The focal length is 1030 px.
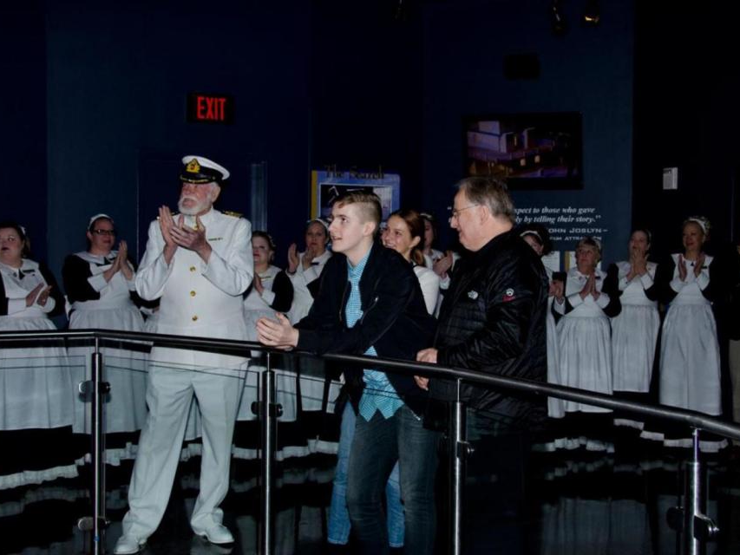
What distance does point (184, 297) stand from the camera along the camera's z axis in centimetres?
477

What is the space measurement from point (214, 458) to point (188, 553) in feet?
1.40

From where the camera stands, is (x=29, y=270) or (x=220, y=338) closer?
(x=220, y=338)

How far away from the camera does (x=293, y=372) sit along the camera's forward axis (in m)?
4.17

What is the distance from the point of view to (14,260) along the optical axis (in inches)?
271

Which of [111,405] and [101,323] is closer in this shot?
[111,405]

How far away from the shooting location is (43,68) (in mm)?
8073

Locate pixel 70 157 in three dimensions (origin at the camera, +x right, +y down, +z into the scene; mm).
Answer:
(-2380, -955, 8197)

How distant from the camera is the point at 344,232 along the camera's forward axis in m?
3.88

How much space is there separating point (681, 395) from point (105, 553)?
194 inches

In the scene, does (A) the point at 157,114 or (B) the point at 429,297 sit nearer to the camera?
(B) the point at 429,297

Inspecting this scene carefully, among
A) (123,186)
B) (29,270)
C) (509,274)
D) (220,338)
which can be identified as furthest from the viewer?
(123,186)

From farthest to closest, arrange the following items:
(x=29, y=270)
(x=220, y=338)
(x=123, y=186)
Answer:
1. (x=123, y=186)
2. (x=29, y=270)
3. (x=220, y=338)

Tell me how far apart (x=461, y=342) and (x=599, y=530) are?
1.19 metres

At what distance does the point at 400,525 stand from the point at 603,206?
6.13 metres

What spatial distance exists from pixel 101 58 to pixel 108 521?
4719 mm

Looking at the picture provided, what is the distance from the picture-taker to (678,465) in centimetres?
285

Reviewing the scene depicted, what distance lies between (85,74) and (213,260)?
430 cm

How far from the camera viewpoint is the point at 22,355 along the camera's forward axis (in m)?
4.88

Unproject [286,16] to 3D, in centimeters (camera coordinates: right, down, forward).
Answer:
(-73, -230, 905)

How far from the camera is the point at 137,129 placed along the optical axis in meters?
8.47

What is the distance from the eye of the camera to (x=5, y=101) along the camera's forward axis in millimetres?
7833

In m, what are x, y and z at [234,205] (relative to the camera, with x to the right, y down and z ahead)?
(-1.18, -0.63, 9.00)
